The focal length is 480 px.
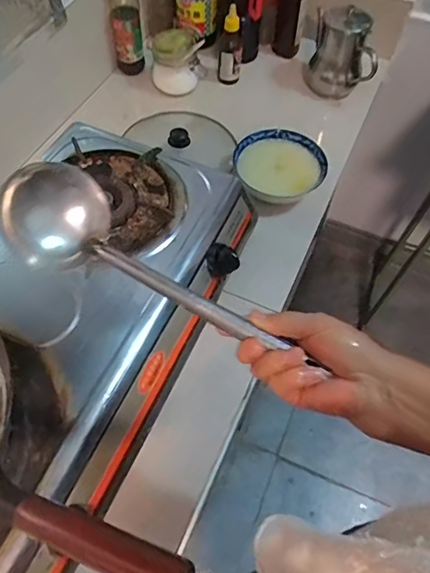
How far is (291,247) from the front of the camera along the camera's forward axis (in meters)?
1.027

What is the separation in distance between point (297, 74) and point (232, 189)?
462 mm

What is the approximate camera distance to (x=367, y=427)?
1.280 ft

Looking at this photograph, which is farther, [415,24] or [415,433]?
[415,24]

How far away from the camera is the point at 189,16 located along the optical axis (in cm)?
105.9

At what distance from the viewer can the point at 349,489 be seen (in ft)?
4.213

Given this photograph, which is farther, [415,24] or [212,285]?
[415,24]

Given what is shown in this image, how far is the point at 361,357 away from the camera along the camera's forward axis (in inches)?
15.15

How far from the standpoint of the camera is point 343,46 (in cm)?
94.3

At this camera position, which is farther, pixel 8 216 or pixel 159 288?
pixel 159 288

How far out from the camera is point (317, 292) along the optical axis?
5.176 ft

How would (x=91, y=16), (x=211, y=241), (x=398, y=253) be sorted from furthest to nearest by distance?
(x=398, y=253)
(x=91, y=16)
(x=211, y=241)

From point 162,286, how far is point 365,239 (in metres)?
1.265

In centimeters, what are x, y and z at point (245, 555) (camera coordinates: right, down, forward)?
(7.8, 68.0, 120.5)

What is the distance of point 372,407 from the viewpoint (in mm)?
382

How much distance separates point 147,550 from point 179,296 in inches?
7.86

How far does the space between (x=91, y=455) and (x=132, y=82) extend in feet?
2.711

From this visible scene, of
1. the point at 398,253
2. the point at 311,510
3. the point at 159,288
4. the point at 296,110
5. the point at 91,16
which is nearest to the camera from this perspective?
the point at 159,288

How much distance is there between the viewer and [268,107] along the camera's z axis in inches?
45.43

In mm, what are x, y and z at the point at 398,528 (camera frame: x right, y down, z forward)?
(100, 132, 259)

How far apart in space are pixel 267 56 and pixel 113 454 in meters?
0.901

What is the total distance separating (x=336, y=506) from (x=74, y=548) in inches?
42.35

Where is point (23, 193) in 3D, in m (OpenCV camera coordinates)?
(-0.150, -0.072, 0.373)
